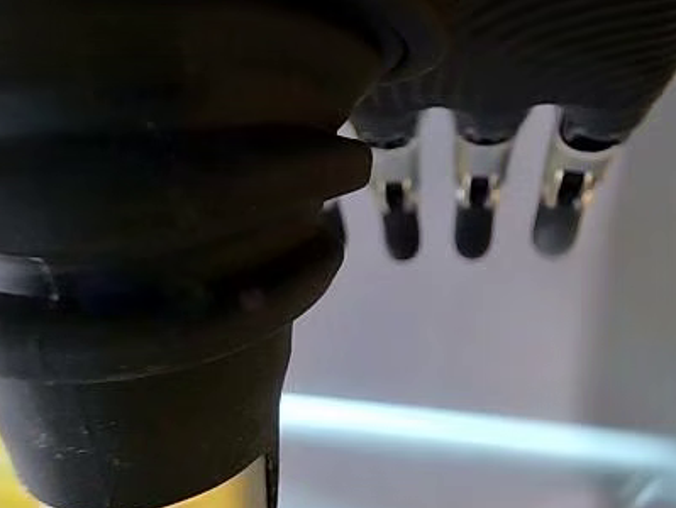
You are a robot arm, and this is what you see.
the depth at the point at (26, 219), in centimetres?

It's roughly 5.0 centimetres from the lens.

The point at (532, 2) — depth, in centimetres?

7.4 centimetres or so.

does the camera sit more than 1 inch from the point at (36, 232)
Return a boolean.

True

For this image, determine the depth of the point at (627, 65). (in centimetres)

I'd say 8.4 centimetres.

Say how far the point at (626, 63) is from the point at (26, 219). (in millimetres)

Around 88 millimetres, point to point.

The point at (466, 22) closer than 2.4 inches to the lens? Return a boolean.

False

